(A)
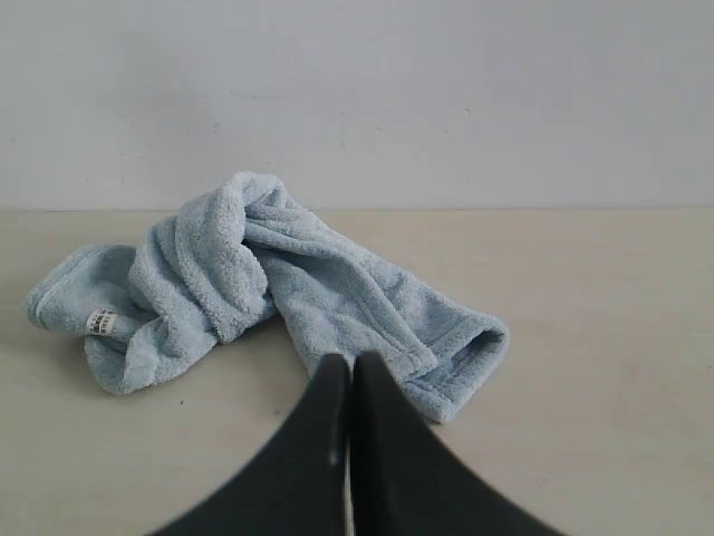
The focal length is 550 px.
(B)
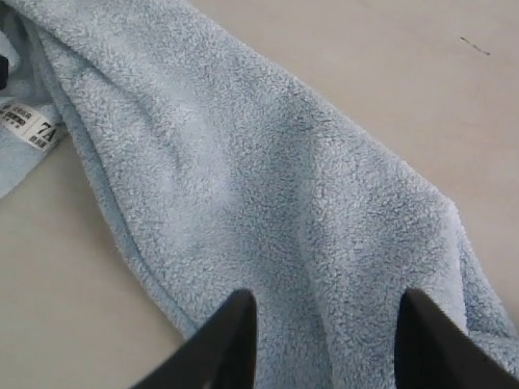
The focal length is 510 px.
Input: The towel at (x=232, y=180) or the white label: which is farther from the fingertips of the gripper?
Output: The white label.
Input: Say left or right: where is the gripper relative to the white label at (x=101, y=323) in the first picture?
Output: Right.
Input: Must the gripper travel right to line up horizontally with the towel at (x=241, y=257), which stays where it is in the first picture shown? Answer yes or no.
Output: No.
